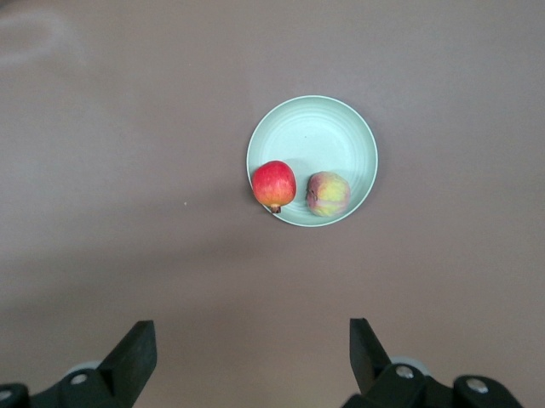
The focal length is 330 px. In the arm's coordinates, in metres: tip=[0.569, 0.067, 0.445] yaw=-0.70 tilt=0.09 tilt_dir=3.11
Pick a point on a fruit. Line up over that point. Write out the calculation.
Fruit: at (273, 180)
Spot straight below the gripper: (281, 202)
Gap right in the picture ~ -0.012 m
Gap up in the picture ~ 0.036 m
Picture right, in the arm's axes = (cos(yaw), sin(yaw)) = (cos(-0.70), sin(-0.70)) = (0.765, -0.644)
Picture up, in the arm's axes = (-sin(yaw), cos(yaw)) = (0.644, 0.765)
Move = gap right * picture right + gap up * picture up = -0.012 * (0.765, -0.644) + 0.036 * (0.644, 0.765) = (0.014, 0.035) m
Target = tip + move = (0.569, 0.067) + (0.014, 0.035) = (0.583, 0.102) m
Distance to move = sqrt(0.014**2 + 0.035**2) = 0.038 m
Lined up already (within 0.02 m)? 0.038 >= 0.02, so no
